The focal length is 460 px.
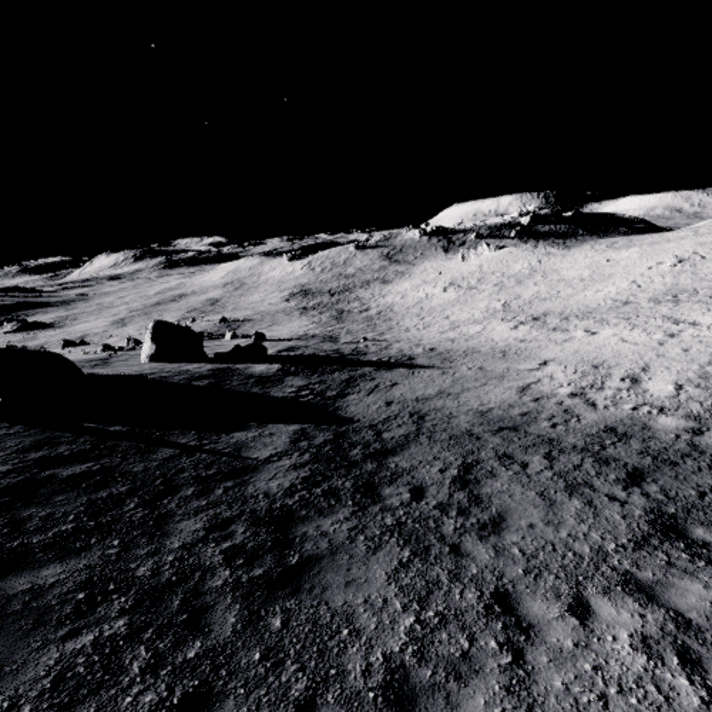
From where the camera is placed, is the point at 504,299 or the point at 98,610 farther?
the point at 504,299

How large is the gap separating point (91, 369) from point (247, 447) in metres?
15.0

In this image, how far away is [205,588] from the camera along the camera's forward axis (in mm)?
6419

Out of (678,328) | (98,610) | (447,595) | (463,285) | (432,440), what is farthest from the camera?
(463,285)

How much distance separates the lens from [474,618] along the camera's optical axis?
6.10 meters

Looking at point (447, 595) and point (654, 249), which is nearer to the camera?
point (447, 595)

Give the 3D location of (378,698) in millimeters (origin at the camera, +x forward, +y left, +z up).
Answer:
(4830, -234, -3639)

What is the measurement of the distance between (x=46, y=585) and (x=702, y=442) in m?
15.0

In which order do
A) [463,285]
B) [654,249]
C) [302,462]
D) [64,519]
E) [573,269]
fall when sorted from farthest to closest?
1. [463,285]
2. [573,269]
3. [654,249]
4. [302,462]
5. [64,519]

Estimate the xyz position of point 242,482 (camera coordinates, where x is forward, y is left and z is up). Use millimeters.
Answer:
(10068, 2496, -2789)

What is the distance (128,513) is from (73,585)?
211cm

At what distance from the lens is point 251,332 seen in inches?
2249

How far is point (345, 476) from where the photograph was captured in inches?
418

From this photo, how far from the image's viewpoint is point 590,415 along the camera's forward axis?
49.4 feet

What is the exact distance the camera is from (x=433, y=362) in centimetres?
2521

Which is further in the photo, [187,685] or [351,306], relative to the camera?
[351,306]

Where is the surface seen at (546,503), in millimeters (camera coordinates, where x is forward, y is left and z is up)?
(9398, -3937, -3062)

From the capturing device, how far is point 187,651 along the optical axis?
17.4ft

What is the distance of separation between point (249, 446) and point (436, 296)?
56.4 m

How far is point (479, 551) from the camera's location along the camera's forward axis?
7692mm

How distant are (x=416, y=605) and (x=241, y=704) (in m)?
2.59

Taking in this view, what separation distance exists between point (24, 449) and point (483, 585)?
35.3ft

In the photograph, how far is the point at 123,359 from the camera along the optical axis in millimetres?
31165
